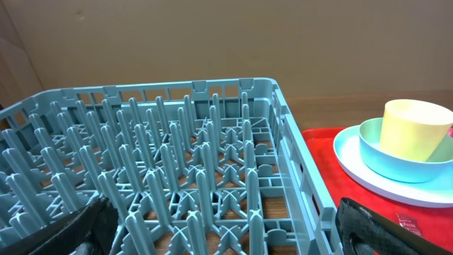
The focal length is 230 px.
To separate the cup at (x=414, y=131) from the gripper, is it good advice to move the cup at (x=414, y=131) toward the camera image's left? No.
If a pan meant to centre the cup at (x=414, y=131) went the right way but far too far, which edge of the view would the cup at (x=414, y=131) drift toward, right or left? Left.
